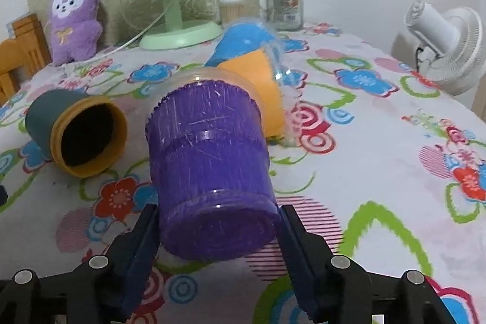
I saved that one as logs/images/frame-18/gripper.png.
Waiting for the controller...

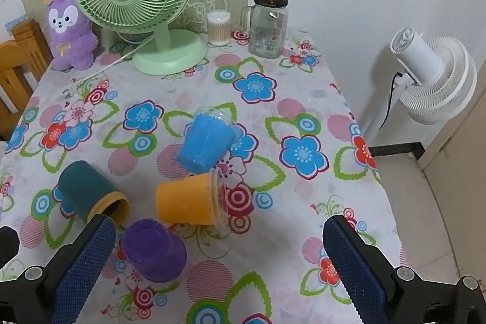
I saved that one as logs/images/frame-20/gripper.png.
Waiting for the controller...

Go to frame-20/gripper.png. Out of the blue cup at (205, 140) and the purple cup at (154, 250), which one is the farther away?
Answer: It's the blue cup.
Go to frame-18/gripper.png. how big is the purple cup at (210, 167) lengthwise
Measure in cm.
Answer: About 9.1 centimeters.
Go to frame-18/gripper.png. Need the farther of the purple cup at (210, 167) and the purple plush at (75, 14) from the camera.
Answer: The purple plush is farther.
